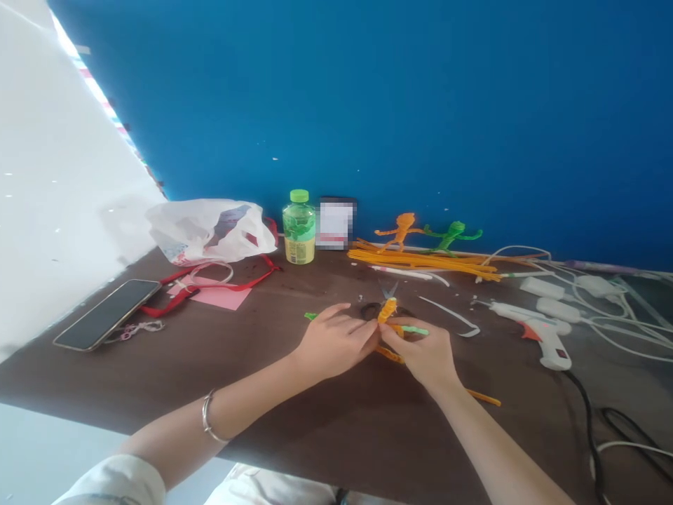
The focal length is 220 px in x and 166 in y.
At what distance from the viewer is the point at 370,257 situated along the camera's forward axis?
51.9cm

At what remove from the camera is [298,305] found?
0.40m

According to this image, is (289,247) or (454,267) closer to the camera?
(289,247)

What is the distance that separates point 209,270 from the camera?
443 mm

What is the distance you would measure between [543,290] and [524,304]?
59 mm

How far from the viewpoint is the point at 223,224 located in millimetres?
506

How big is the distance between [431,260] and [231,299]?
43.4cm

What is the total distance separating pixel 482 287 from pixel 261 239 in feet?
1.47

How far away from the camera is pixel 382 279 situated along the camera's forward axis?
48.0 centimetres

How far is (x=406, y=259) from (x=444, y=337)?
0.27 metres

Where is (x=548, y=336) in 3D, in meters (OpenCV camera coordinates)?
(0.323, 0.172, 0.391)

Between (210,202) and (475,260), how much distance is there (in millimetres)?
574

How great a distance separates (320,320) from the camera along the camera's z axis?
0.28m

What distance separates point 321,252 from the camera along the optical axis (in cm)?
54.0

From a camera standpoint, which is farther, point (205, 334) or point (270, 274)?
point (270, 274)

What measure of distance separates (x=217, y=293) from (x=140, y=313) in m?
0.13

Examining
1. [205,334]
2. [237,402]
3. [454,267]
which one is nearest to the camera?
[237,402]

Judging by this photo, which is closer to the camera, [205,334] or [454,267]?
[205,334]

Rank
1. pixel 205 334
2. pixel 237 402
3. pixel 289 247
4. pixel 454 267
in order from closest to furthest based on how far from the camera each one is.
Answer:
pixel 237 402 → pixel 205 334 → pixel 289 247 → pixel 454 267

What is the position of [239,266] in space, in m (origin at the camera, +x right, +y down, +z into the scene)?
(-0.210, 0.041, 0.460)

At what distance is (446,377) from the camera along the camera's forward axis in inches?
10.61

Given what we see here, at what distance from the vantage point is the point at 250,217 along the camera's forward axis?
0.36 meters

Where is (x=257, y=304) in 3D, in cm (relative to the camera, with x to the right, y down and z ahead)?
(-14.3, 12.6, 38.8)
